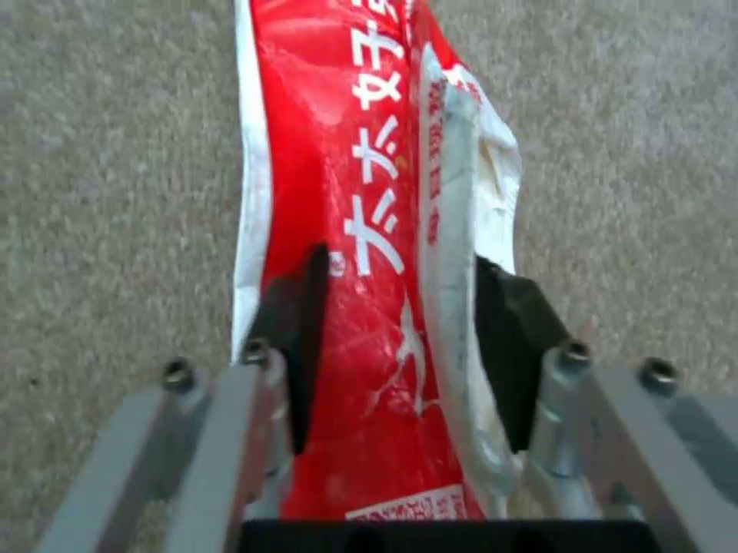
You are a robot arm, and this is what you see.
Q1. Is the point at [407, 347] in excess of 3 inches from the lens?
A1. Yes.

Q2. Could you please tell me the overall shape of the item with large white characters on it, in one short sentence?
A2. It is long and roughly rectangular, with crumpled edges.

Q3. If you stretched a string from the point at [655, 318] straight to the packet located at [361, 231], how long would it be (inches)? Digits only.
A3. 5.2

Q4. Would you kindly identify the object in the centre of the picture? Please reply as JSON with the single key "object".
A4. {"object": "packet"}

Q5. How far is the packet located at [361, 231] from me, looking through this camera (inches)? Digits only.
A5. 5.3

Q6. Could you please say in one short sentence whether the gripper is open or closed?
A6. The gripper is open.

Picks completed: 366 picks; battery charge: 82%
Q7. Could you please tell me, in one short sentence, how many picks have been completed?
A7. 366 picks have been completed.

